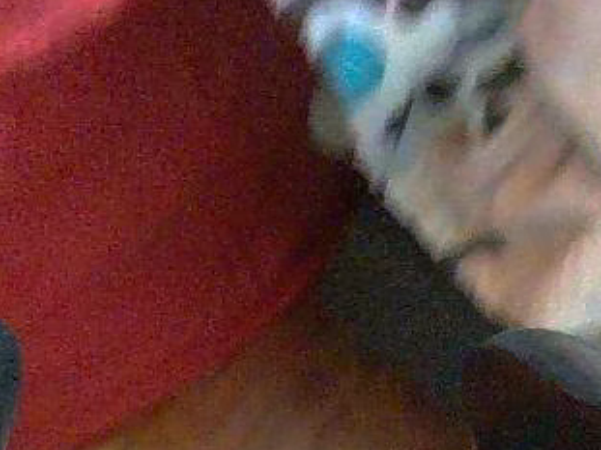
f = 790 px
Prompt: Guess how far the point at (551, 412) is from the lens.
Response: 0.085 m.

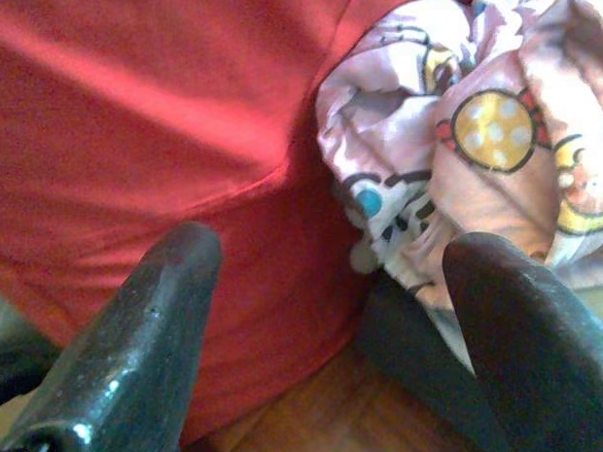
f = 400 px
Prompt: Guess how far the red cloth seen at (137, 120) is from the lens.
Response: 0.241 m.

